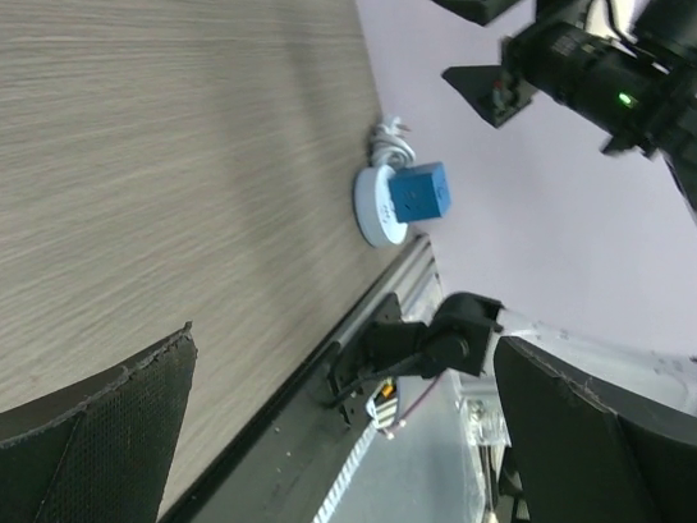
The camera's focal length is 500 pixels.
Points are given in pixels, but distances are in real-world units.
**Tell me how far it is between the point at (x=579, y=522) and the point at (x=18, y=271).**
0.268 m

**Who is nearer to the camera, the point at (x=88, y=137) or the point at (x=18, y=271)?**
the point at (x=18, y=271)

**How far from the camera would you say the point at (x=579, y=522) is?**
0.090 m

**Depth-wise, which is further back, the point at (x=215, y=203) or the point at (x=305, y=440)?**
the point at (x=305, y=440)

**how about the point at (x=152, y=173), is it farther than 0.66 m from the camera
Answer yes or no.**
no

